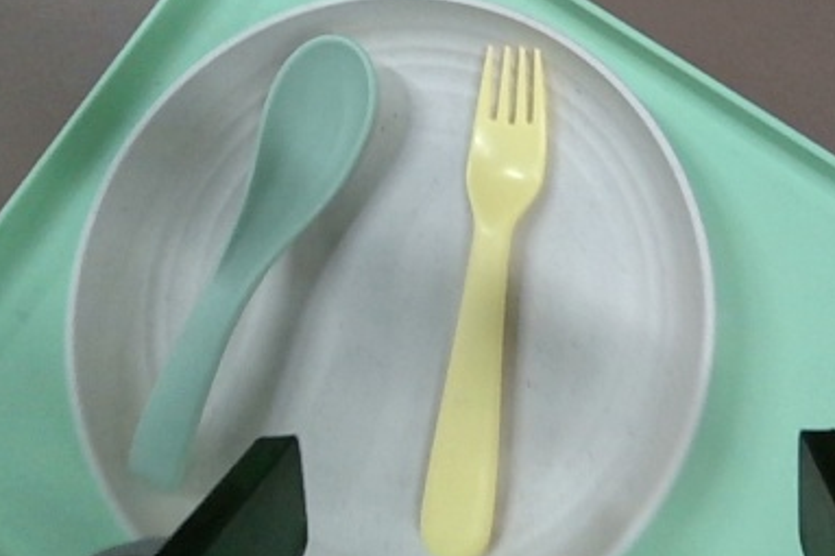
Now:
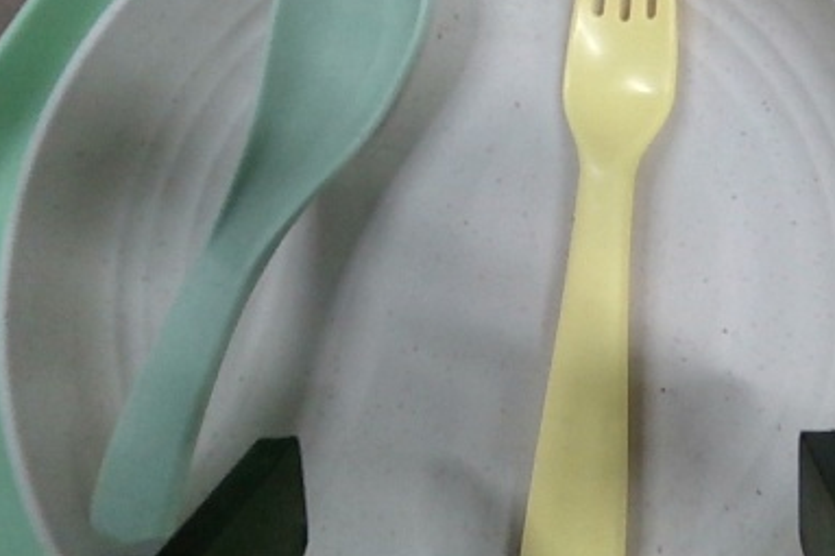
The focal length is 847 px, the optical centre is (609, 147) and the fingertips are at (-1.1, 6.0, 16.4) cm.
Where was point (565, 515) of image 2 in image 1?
[455, 468]
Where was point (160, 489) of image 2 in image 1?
[176, 446]
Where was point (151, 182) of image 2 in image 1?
[174, 228]
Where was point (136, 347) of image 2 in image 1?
[161, 346]
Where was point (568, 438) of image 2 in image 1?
[459, 417]
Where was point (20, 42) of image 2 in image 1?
[82, 126]
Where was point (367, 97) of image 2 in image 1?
[329, 174]
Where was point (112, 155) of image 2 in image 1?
[147, 210]
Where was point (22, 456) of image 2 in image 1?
[83, 420]
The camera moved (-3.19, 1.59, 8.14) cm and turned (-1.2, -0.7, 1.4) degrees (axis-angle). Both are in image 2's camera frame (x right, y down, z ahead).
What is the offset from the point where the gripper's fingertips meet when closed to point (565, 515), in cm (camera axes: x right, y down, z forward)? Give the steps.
In image 1: (455, 468)
Lens distortion: small
With the camera's turn undone = (455, 468) rotated by (1.2, 0.7, -1.4) degrees = (474, 451)
Shift in x = 474 - 565 = -91 px
Pixels from centre = 474 - 609 = -135 px
Depth = (focal length * move right - pixels from centre * move ahead) / shift = (847 * (-3.19) - (-135) * 8.14) / (-91) = (-2701.93 - (-1098.9)) / (-91) = -1603.03 / (-91) = 17.6 cm
Right of the camera = (x - centre x) * depth / focal length = (565 - 609) * 17.6 / 847 = -0.9 cm
Down from the camera = (y - centre y) * depth / focal length = (515 - 147) * 17.6 / 847 = 7.6 cm
From the fingertips = (right, down, depth) - fingertips = (-0.9, 7.6, 17.6) - (-1.1, 6.0, 16.4) = (0.2, 1.6, 1.2) cm
Would the fingertips close on that exact spot? no
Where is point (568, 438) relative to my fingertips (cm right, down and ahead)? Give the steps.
In image 1: (459, 417)
Lens distortion: small
With the camera's turn undone = (459, 417) rotated by (1.2, 0.7, -1.4) degrees = (477, 400)
Shift in x = 477 - 568 = -91 px
Pixels from centre = 477 - 609 = -132 px
Depth = (focal length * move right - pixels from centre * move ahead) / shift = (847 * (-3.19) - (-132) * 8.14) / (-91) = (-2701.93 - (-1074.48)) / (-91) = -1627.45 / (-91) = 17.9 cm
Right of the camera = (x - centre x) * depth / focal length = (568 - 609) * 17.9 / 847 = -0.9 cm
Down from the camera = (y - centre y) * depth / focal length = (438 - 147) * 17.9 / 847 = 6.1 cm
From the fingertips = (right, down, depth) - fingertips = (-0.9, 6.1, 17.9) - (-1.1, 6.0, 16.4) = (0.2, 0.1, 1.5) cm
Would the fingertips close on that exact spot? maybe
